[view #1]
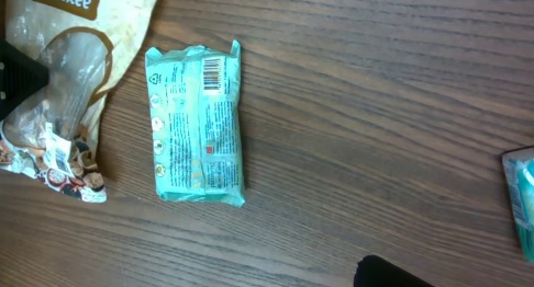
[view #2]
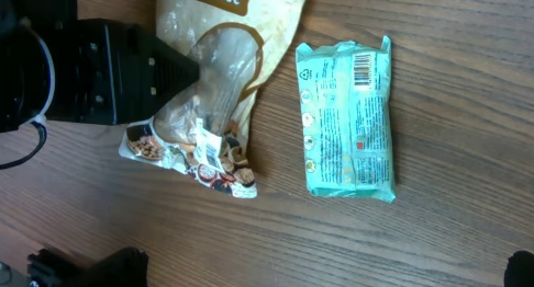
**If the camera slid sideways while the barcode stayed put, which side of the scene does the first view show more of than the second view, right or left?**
Right.

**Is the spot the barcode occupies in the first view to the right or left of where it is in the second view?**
Left.

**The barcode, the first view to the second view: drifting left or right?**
Right.

